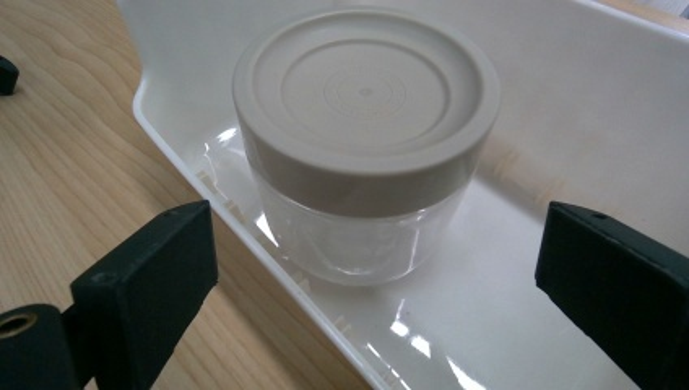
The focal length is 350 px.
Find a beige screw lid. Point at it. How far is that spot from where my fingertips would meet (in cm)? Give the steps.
Where the fingertips would meet: at (371, 215), depth ≈ 11.2 cm
Beige screw lid: at (364, 88), depth ≈ 11.0 cm
Forward = object depth - fingertip depth = 11.0 - 11.2 = -0.2 cm
Right of the fingertips ≈ -0.2 cm
Down from the fingertips ≈ -4.0 cm
Straight-line distance = sqrt(forward^2 + right^2 + down^2) = sqrt((-0.2)^2 + (-0.2)^2 + (-4.0)^2) = 4.0 cm
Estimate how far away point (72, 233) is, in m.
0.176
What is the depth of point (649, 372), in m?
0.064
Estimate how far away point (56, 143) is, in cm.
21.2
